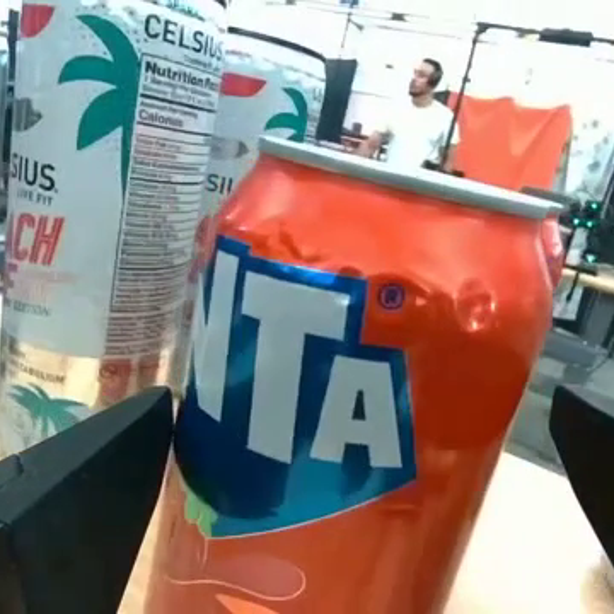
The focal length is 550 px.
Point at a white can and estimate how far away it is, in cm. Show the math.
Pixel: (118, 57)
Opposite edges: (8, 220), (194, 232)
Apparent size = √((194 - 8)² + (232 - 220)²) = 186 px
Actual size ≈ 5.2 cm
Distance from the camera = focal length × actual size / apparent size = 550 × 5.2 / 186 = 15.4 cm
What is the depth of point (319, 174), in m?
0.08
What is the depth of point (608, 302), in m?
2.55
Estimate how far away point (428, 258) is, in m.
0.08
